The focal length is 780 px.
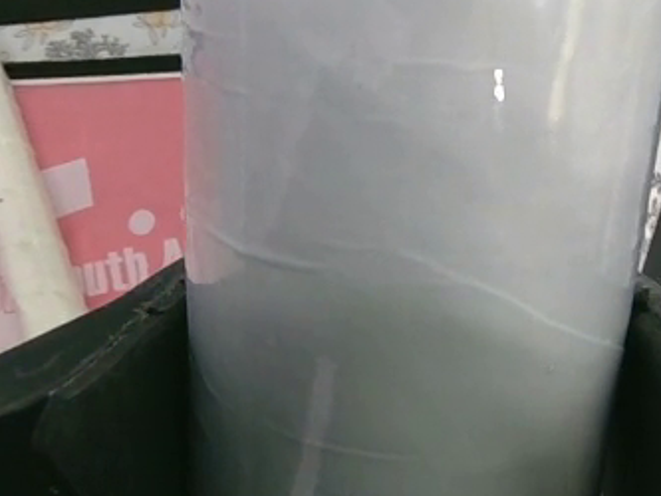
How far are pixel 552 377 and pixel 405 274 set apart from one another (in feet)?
0.078

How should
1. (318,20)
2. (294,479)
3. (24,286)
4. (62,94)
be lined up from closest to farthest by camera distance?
(318,20)
(294,479)
(24,286)
(62,94)

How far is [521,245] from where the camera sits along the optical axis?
0.082 metres

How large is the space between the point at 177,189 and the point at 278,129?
0.945ft

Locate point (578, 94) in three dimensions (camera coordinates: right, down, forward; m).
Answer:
(0.026, -0.016, 0.078)

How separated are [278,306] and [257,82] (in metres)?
0.025

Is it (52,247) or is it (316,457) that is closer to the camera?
(316,457)

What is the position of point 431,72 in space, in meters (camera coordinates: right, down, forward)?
(0.010, -0.017, 0.074)

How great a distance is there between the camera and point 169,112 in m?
0.369

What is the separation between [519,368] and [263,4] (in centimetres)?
4.9

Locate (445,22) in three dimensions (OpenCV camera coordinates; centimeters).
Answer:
(1.1, -2.2, 7.2)

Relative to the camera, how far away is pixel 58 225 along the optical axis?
13.91 inches

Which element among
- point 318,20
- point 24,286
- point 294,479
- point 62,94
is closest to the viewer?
point 318,20

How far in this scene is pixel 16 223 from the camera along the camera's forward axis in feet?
1.119

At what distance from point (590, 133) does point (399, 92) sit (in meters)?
0.022

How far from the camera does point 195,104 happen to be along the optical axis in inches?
3.55

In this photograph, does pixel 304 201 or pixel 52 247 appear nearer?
pixel 304 201

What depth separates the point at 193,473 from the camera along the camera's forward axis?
12.0 cm

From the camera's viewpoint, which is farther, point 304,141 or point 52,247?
point 52,247

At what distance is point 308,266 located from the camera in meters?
0.085

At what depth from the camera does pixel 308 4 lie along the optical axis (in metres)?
0.074

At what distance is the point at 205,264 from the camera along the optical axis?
97 mm

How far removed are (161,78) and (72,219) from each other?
7.7cm
